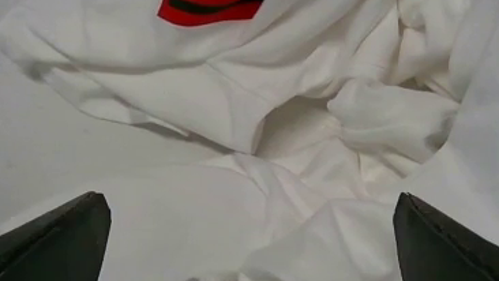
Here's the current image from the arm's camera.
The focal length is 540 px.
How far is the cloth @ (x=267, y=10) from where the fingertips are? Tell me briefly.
The gap is 19.5 cm.

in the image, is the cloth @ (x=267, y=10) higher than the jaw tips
Yes.

